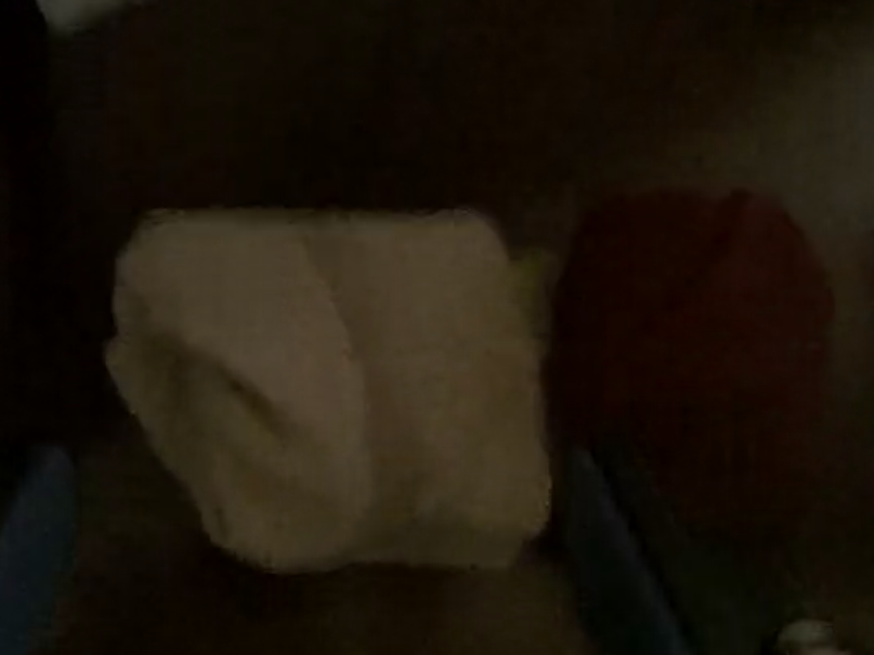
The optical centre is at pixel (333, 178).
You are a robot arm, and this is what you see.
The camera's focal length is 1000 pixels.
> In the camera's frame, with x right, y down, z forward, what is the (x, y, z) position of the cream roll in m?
[0.004, 0.026, 0.137]
